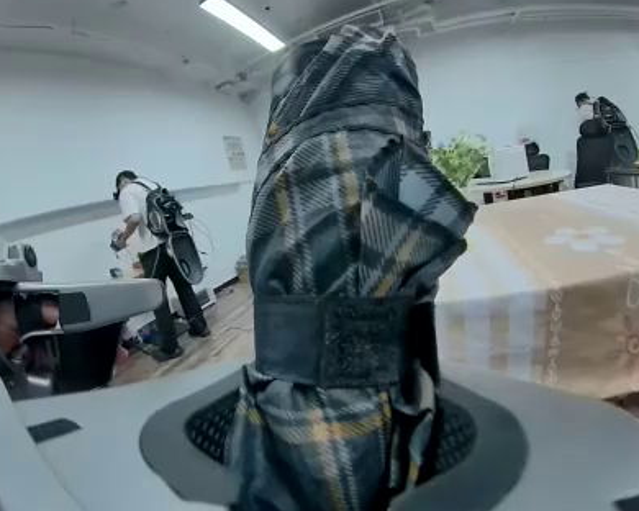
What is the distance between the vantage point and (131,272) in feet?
7.22

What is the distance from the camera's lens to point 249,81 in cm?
298.8

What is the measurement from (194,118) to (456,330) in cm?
344.8

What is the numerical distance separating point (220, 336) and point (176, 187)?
5.614 feet

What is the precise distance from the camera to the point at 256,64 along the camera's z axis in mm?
2564

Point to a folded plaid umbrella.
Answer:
[335, 297]

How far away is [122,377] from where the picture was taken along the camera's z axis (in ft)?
5.50

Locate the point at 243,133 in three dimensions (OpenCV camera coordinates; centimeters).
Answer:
(-117.1, -181.9, 340.4)

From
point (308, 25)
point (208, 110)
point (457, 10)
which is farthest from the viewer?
point (208, 110)

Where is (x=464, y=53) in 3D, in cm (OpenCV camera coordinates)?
(174.1, -239.4, 212.9)

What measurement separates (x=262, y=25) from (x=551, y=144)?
3.42 meters

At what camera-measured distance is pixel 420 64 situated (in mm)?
2414

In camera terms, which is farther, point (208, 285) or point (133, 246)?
point (208, 285)

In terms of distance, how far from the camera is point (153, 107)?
7.200 feet

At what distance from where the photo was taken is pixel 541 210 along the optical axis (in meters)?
0.65

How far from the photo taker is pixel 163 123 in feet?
7.64

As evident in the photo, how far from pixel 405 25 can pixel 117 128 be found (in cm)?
326.4
